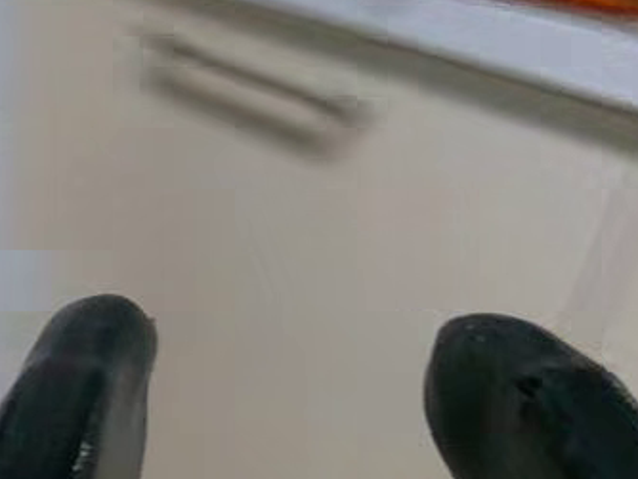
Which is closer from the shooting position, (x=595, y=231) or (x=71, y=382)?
(x=71, y=382)

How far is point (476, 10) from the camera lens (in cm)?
53.0

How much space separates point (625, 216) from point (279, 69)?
11.52 inches

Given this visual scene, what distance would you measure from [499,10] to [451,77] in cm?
5.5

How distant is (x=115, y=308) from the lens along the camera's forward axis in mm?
92

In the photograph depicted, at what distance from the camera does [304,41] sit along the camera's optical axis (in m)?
0.62

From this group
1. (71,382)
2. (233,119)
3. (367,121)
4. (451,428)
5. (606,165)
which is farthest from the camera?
(233,119)

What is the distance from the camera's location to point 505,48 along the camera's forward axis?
0.53m

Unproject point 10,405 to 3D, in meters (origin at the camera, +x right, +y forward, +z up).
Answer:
(-0.029, 0.069, -0.016)

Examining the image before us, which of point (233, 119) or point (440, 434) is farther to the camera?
point (233, 119)

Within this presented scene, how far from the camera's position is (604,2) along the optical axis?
0.53m

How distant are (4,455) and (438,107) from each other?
524mm

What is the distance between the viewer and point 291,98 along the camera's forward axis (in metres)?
0.64

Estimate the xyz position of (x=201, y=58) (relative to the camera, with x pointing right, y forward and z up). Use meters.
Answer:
(-0.108, 0.700, 0.165)

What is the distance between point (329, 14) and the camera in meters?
0.60

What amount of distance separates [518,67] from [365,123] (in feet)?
0.41

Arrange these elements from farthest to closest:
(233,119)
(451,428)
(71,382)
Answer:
1. (233,119)
2. (451,428)
3. (71,382)

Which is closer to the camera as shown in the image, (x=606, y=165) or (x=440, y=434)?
(x=440, y=434)

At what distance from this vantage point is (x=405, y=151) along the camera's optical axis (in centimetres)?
58.9

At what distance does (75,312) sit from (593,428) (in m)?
0.06

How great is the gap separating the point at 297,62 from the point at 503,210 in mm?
206

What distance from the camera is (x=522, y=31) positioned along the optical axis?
51.6 cm

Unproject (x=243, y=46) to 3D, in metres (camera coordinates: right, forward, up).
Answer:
(-0.067, 0.667, 0.166)
